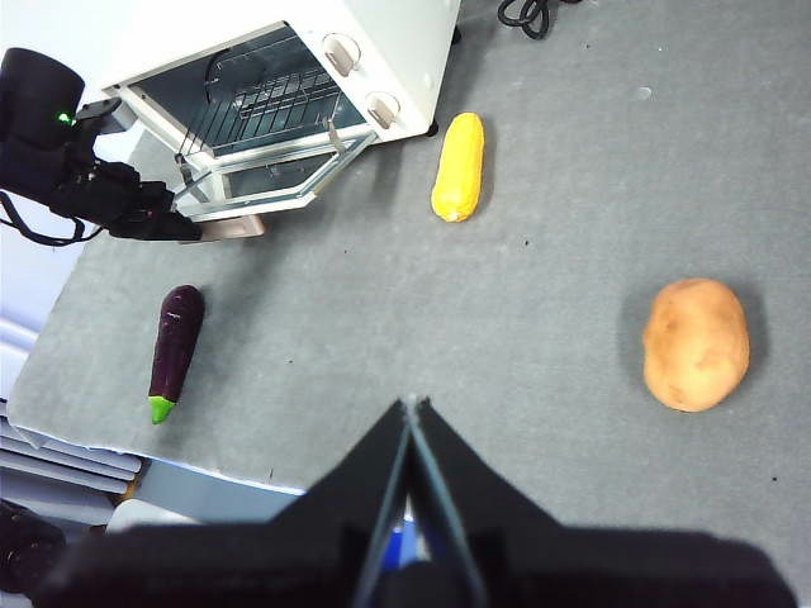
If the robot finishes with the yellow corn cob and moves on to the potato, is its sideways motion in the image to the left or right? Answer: right
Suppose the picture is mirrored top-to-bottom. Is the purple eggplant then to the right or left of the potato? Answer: left
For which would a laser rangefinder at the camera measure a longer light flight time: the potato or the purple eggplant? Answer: the purple eggplant
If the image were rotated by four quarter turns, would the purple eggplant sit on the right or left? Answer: left
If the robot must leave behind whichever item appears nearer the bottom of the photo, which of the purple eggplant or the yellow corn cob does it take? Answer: the yellow corn cob
